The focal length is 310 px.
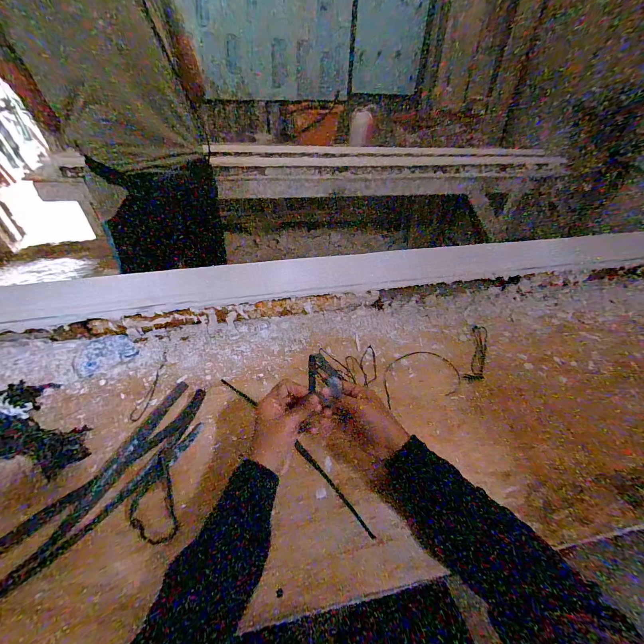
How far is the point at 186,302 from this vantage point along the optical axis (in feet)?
1.88

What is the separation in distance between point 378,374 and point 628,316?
61.3cm

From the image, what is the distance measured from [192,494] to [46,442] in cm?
21.6

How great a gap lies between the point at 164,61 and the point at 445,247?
84.8cm

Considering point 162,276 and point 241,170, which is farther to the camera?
point 241,170

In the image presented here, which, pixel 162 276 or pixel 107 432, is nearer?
pixel 107 432

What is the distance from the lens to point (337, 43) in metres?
1.71

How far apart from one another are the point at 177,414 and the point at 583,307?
84.8cm

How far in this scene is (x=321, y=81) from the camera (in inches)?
70.63

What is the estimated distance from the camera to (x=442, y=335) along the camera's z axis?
24.37 inches

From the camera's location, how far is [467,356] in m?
0.58

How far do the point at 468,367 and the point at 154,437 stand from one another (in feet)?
1.73

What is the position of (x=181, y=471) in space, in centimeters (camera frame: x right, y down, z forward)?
(-18.6, 19.8, 40.9)

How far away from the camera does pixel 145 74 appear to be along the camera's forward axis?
779mm

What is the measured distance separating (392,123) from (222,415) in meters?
1.66

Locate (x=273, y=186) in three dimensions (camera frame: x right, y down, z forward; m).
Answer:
(-0.208, -0.580, 1.323)

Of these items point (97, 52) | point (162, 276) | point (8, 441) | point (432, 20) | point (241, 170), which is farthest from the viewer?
point (432, 20)

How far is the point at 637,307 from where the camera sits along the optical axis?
2.184ft

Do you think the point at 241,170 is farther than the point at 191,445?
Yes

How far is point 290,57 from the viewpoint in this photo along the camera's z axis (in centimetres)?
173.9

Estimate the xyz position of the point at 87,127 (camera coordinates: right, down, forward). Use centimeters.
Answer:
(-59.2, -49.1, 77.9)

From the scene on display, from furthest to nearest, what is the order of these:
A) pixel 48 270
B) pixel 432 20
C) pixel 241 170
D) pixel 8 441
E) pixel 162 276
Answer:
1. pixel 48 270
2. pixel 432 20
3. pixel 241 170
4. pixel 162 276
5. pixel 8 441

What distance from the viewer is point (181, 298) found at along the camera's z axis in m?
0.57
